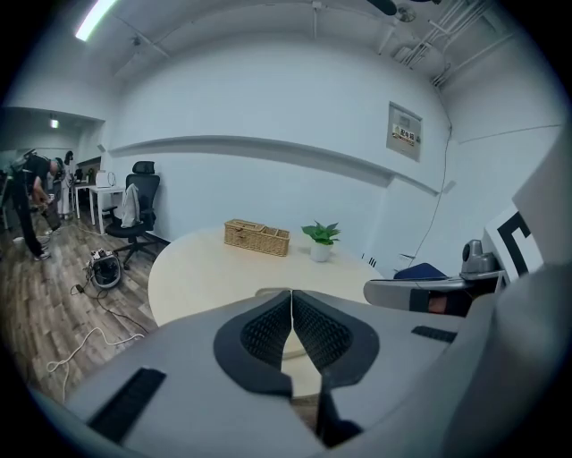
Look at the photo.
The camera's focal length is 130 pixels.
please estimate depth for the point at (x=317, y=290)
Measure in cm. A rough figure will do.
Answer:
42 cm
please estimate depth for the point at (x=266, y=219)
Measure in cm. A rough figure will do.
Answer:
140 cm
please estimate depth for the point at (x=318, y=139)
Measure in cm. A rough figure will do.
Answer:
105 cm
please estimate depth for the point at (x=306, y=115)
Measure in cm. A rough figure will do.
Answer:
101 cm
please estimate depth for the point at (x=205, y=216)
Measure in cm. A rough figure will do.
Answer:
145 cm
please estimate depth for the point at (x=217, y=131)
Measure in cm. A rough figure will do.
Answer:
109 cm
